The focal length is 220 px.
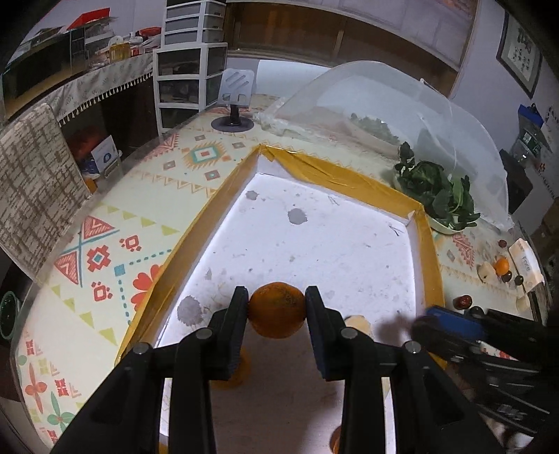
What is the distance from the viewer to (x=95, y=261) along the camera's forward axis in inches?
6.30

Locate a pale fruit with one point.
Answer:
[358,323]

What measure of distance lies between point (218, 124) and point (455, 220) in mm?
459

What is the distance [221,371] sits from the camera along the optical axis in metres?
0.065

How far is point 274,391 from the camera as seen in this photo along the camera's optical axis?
0.126 m

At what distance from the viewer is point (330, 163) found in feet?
0.794

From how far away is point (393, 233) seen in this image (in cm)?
24.6

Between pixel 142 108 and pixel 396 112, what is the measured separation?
57.33 inches

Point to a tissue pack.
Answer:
(526, 265)

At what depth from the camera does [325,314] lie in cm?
9.0

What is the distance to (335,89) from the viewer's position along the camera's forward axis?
0.346 meters

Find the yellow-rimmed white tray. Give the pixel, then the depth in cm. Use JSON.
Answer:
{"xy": [335, 175], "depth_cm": 24.9}

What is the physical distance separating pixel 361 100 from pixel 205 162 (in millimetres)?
365

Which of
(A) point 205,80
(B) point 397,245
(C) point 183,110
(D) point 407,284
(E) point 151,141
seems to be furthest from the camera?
(C) point 183,110

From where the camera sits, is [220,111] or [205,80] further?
[205,80]

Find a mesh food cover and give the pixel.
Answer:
(402, 115)

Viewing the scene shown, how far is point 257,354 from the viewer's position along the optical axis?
0.142 m

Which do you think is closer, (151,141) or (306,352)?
(306,352)

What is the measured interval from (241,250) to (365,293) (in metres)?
0.125

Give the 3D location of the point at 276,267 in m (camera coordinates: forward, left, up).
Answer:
(0.191, 0.001, -0.028)

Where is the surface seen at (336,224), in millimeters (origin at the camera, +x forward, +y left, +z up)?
(237, -67, 15)
